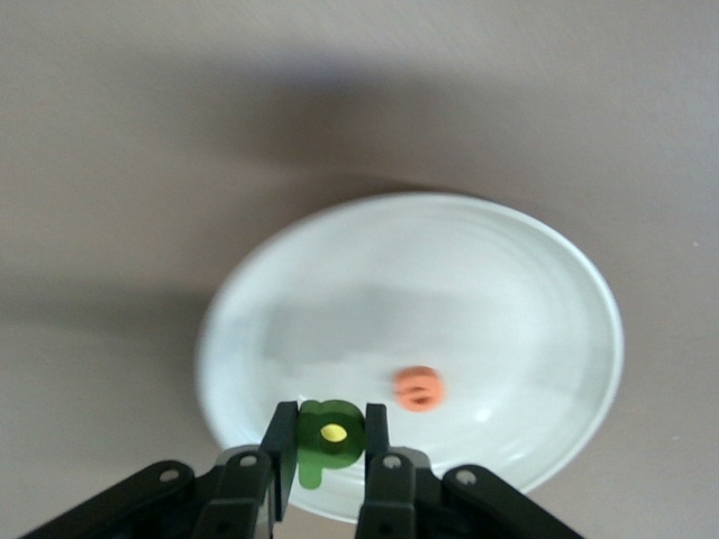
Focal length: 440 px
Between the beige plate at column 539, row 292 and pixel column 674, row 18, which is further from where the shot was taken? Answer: The beige plate at column 539, row 292.
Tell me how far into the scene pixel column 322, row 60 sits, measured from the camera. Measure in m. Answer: 0.167 m.
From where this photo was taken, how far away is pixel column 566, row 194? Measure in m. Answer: 0.193 m.
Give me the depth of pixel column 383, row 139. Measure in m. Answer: 0.181 m.
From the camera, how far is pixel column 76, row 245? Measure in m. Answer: 0.197 m.
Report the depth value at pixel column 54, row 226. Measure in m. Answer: 0.193 m.
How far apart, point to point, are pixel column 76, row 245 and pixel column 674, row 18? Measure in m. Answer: 0.265 m.
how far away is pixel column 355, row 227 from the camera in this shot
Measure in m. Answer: 0.187 m.
